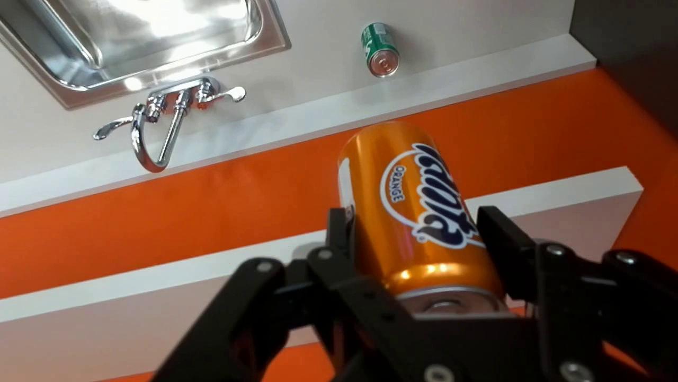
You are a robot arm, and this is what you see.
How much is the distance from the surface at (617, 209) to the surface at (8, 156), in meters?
1.105 m.
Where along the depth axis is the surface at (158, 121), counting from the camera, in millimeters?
804 mm.
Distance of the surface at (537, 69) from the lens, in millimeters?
706 mm.
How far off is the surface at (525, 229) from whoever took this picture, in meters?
0.321 m.
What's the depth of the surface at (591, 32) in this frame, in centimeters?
68.4 cm.
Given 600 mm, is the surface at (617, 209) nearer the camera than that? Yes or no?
Yes.
